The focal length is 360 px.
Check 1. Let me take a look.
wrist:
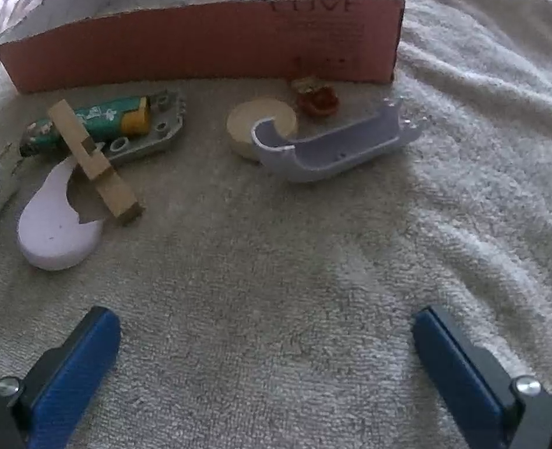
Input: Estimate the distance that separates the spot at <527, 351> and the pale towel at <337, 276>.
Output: 77 millimeters
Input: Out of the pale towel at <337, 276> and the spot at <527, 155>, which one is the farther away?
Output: The spot at <527, 155>
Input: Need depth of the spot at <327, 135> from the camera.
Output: 144 millimeters
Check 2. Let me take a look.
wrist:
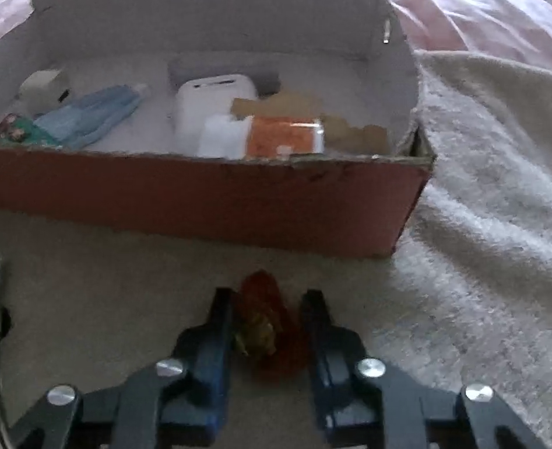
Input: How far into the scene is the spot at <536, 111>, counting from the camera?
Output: 210 millimeters
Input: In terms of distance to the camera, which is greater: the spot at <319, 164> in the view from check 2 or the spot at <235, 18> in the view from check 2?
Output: The spot at <235, 18> in the view from check 2
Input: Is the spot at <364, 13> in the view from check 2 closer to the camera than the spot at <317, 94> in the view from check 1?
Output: No
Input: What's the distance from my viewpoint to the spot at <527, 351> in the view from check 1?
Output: 97 millimeters
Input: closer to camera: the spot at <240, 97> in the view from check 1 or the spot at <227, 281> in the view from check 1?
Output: The spot at <227, 281> in the view from check 1
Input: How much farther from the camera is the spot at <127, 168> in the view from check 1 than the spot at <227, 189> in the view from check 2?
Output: 43 millimeters
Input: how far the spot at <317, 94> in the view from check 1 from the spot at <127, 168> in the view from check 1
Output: 97 millimeters
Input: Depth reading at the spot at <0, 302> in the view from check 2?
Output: 123 millimeters
